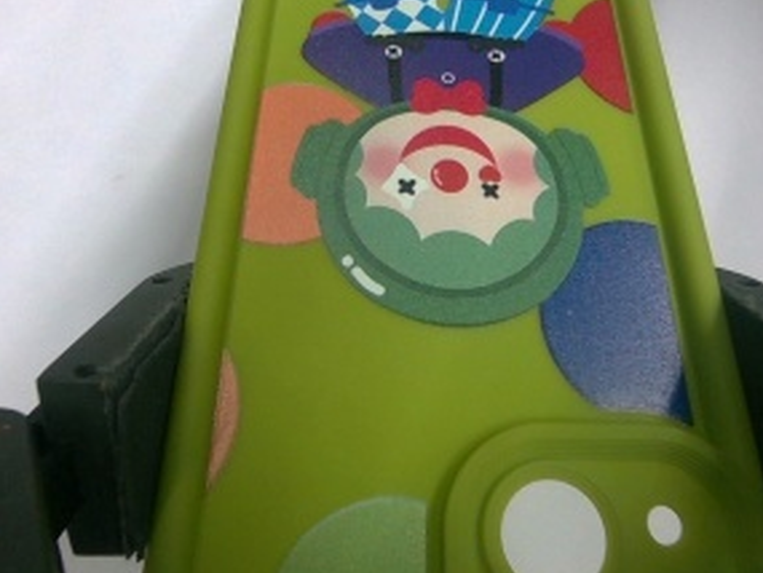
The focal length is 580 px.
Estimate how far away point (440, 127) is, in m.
0.083
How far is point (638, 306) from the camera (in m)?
0.072
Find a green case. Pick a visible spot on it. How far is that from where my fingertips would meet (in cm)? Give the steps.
Where the fingertips would meet: at (446, 290), depth ≈ 11.2 cm
Green case: at (459, 402), depth ≈ 6.9 cm
Ahead = object depth - fingertip depth = 6.9 - 11.2 = -4.3 cm
Right of the fingertips ≈ -0.3 cm
Down from the fingertips ≈ 1.1 cm
Distance = sqrt(ahead^2 + right^2 + down^2) = sqrt((-4.3)^2 + (-0.3)^2 + 1.1^2) = 4.4 cm
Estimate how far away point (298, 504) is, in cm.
6.5
